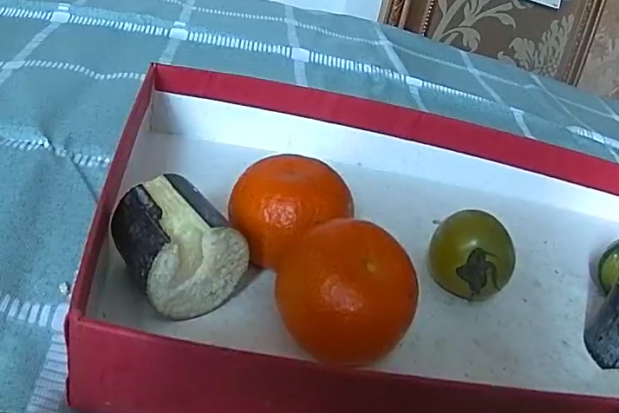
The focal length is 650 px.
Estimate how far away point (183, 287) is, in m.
0.194
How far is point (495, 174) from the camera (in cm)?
32.5
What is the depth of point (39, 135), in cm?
28.5
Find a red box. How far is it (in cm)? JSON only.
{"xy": [508, 359], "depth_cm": 22.0}
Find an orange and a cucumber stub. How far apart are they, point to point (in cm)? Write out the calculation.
Orange: at (344, 285), depth ≈ 18.1 cm
Cucumber stub: at (180, 250), depth ≈ 18.9 cm
Gap across the image ≈ 4.8 cm
Depth gap = 18.9 - 18.1 = 0.8 cm
Total distance = √(gap across the image² + depth gap²) = √(4.8² + 0.8²) = 4.9 cm
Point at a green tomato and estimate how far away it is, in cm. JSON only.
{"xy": [469, 250], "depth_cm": 22.6}
